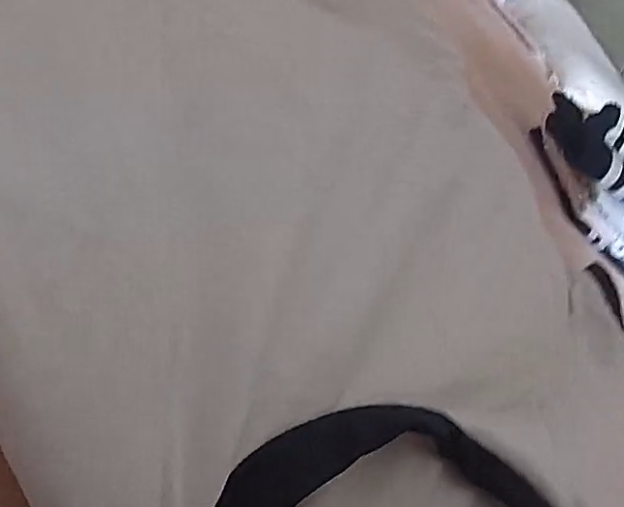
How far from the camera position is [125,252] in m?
0.144

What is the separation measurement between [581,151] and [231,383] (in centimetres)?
42.3

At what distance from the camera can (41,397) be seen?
0.347ft

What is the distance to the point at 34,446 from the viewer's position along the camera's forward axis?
101 millimetres

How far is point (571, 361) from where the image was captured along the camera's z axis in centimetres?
28.8

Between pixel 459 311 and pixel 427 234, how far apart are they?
0.036 metres

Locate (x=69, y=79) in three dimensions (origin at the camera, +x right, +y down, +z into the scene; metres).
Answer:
(-0.072, -0.058, 0.172)

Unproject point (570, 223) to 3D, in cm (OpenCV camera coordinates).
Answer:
(22.2, -3.7, 47.7)

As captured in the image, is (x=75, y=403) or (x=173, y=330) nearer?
(x=75, y=403)

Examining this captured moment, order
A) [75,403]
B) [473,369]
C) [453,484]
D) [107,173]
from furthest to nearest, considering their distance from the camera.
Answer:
[473,369] → [453,484] → [107,173] → [75,403]

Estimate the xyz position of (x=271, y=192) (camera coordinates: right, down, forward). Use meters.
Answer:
(-0.013, -0.021, 0.201)

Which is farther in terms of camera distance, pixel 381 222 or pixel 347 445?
pixel 381 222

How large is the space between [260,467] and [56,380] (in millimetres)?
56

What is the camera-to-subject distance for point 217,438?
0.434ft

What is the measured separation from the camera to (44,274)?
4.80 inches

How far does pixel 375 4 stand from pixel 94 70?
0.891ft

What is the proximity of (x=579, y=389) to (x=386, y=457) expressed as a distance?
0.158 m

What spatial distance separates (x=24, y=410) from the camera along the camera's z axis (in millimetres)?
103

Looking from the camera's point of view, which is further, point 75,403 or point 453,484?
point 453,484

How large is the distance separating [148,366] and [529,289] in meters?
0.217

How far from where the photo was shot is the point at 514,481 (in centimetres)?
19.8

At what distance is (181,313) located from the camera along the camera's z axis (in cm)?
14.4

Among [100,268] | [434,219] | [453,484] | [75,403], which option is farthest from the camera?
[434,219]
